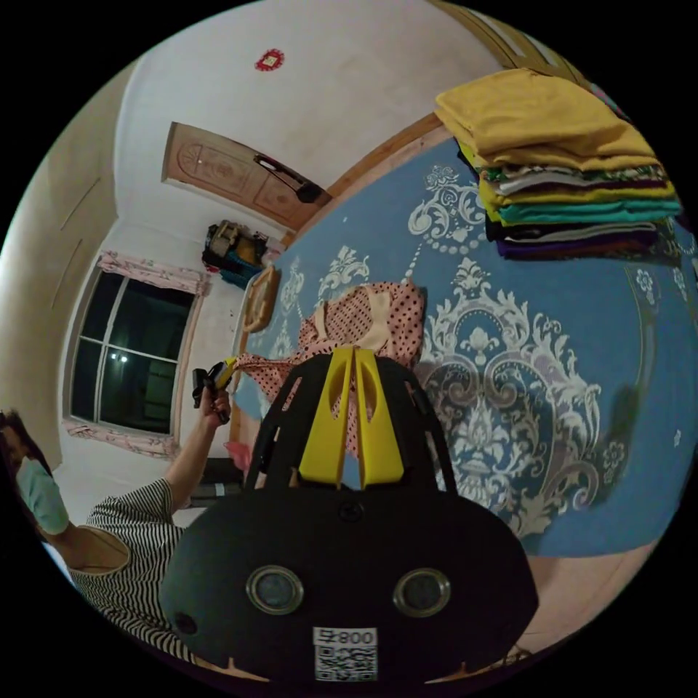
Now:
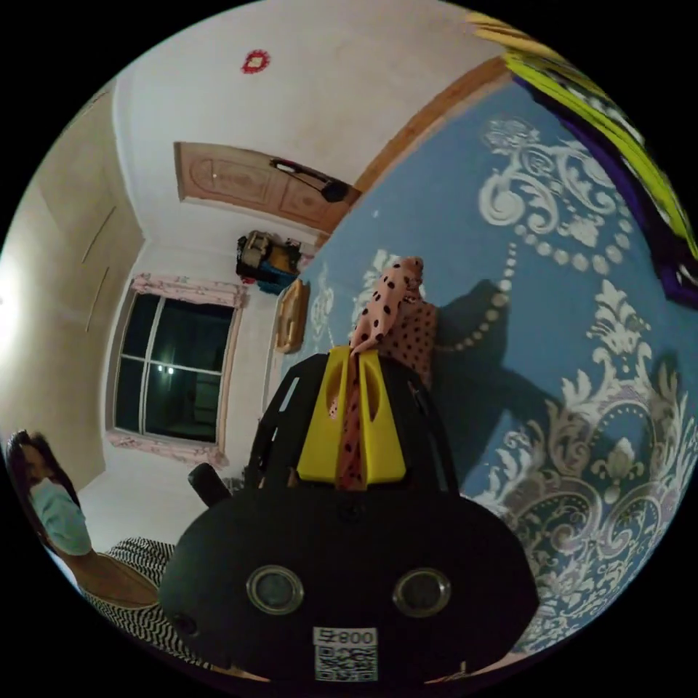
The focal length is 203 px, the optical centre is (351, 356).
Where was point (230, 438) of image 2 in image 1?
[184, 428]
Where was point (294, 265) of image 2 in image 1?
[259, 257]
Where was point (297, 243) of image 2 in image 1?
[264, 237]
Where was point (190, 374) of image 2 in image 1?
[143, 363]
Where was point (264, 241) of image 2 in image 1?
[234, 231]
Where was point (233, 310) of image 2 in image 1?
[194, 297]
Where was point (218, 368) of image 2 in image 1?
[173, 357]
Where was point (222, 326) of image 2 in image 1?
[178, 314]
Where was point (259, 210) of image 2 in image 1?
[233, 201]
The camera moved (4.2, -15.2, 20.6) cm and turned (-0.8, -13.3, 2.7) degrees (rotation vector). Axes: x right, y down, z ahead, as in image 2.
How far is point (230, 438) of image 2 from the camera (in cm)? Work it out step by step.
Match in image 1: (184, 428)
Lens distortion: too large to triangulate
Estimated depth ≈ 315.2 cm
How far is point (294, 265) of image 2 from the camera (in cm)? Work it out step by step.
Match in image 1: (259, 257)
Lens distortion: too large to triangulate
Estimated depth ≈ 312.4 cm
